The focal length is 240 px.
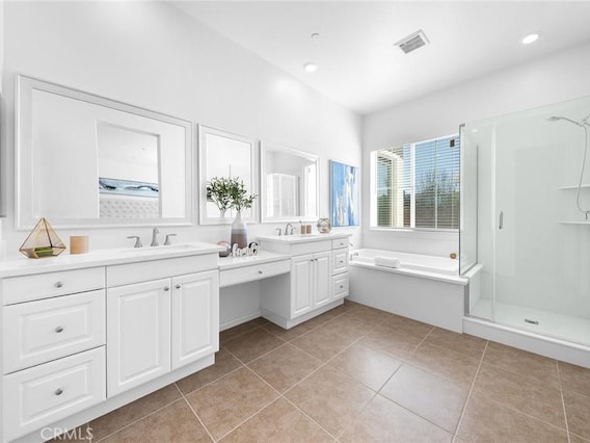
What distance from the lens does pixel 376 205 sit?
399cm

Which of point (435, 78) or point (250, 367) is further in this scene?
point (435, 78)

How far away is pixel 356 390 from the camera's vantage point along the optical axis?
5.10 ft

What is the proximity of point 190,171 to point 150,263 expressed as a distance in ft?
3.19

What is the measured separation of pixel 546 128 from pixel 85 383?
3.87m

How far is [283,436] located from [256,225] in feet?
5.95

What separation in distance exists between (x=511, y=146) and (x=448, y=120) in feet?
3.50

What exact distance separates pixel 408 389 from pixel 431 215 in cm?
244

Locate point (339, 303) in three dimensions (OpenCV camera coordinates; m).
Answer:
(0.57, 1.02, 3.00)

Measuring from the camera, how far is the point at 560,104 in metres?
1.98

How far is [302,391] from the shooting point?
156 centimetres

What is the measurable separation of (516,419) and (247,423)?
1492 millimetres

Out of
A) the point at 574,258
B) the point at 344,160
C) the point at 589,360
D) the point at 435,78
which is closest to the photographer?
the point at 589,360

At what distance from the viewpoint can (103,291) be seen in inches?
54.2

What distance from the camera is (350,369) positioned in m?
1.77

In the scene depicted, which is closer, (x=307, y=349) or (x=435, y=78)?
(x=307, y=349)

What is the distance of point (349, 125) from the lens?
3838 mm

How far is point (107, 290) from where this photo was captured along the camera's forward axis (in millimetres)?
1391

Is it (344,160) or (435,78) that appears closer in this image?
(435,78)

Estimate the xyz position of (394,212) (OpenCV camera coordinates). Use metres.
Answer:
(1.59, -0.14, 3.74)

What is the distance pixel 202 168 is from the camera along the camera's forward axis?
225 cm

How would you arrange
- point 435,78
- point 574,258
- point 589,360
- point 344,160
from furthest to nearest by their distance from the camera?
point 344,160
point 435,78
point 574,258
point 589,360

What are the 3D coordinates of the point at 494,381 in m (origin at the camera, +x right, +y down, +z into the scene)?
(1.38, 1.09, 1.58)
